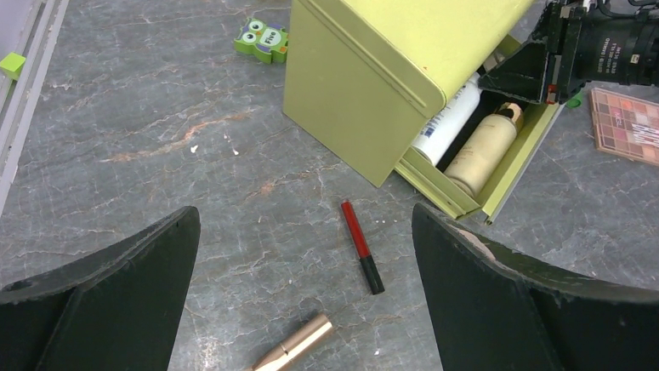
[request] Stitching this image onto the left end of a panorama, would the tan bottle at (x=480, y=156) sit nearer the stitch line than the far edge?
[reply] yes
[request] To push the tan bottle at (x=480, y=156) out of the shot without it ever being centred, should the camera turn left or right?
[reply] left
